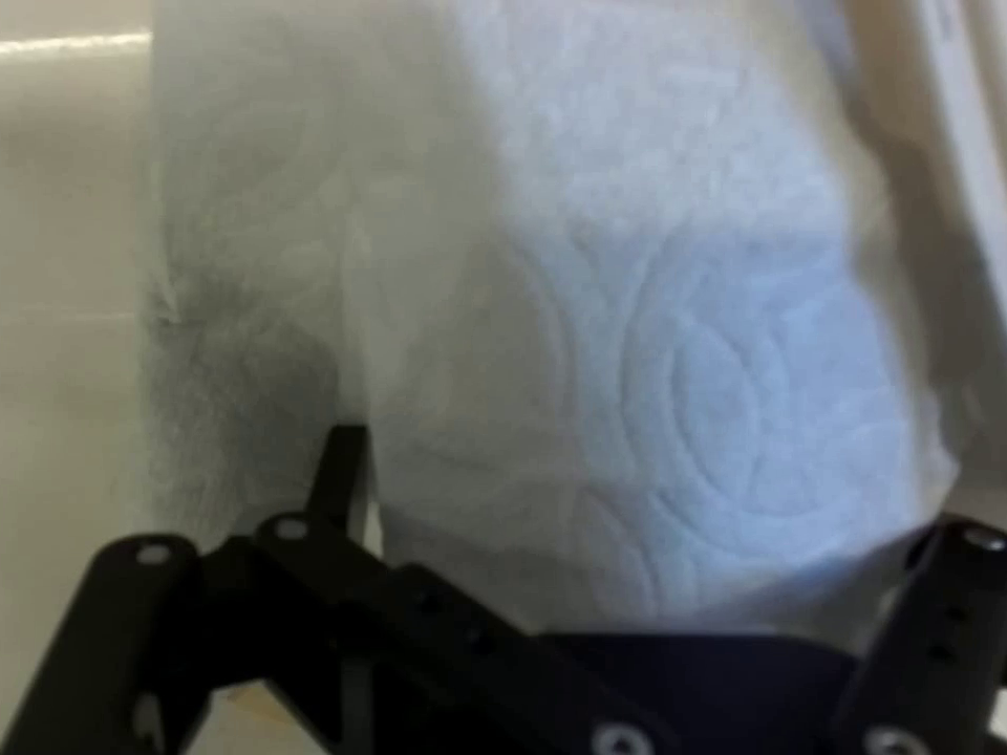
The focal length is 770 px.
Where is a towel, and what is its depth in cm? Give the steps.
Location: (694, 346)
Endpoints: (146, 324), (918, 324)
Size in the image = 918 − 146 = 772 px
Actual size ≈ 13.9 cm
Depth = focal length × actual size ÷ size in the image = 770 × 13.9 ÷ 772 = 13.9 cm
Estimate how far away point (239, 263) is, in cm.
14.3
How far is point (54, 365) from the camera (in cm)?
16.2
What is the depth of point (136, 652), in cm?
8.9
